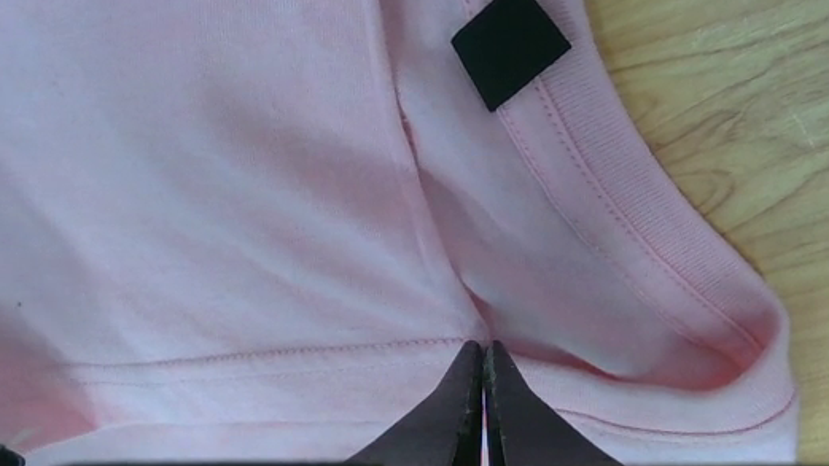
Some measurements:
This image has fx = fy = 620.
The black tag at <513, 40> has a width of 2 cm.
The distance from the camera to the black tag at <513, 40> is 12 cm.
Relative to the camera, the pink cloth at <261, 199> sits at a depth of 14 cm.
